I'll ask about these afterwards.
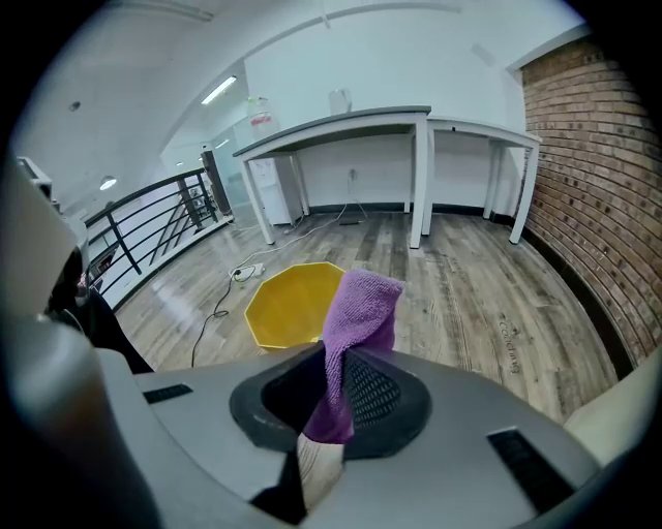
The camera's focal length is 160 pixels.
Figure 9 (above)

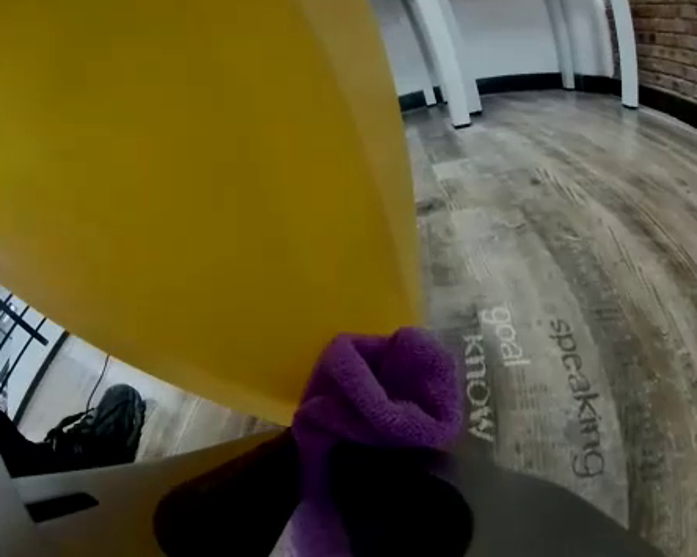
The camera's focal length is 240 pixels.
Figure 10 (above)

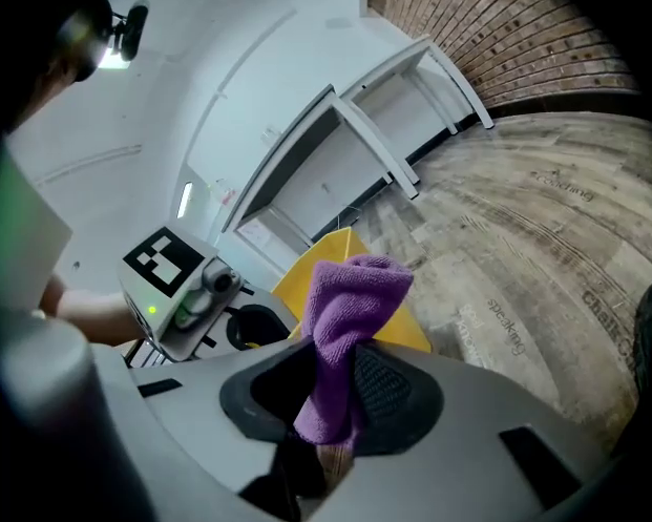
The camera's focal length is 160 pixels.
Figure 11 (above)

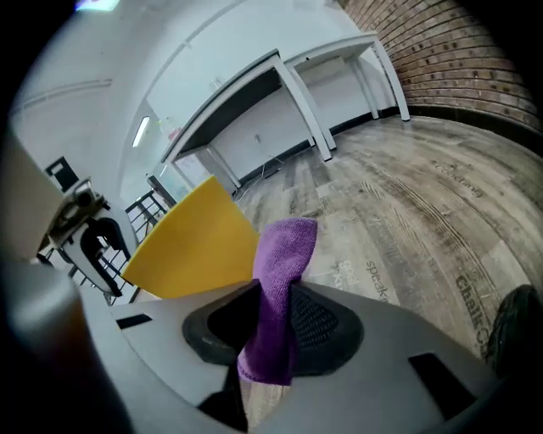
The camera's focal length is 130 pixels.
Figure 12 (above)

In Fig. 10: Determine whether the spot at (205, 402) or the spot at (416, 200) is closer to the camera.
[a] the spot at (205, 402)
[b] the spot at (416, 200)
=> a
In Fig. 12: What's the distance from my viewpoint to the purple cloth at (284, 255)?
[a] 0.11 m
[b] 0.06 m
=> a
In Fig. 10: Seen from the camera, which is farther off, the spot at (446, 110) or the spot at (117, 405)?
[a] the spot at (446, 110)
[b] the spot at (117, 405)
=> a
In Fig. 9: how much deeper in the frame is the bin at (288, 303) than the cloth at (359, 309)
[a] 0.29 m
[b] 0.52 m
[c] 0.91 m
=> a
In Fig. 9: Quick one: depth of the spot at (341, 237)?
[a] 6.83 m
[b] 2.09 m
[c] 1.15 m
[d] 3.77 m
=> c
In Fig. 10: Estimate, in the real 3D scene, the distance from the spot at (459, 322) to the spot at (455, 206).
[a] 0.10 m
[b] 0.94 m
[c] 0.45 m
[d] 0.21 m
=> d
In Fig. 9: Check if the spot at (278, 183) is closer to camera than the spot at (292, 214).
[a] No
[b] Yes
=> b
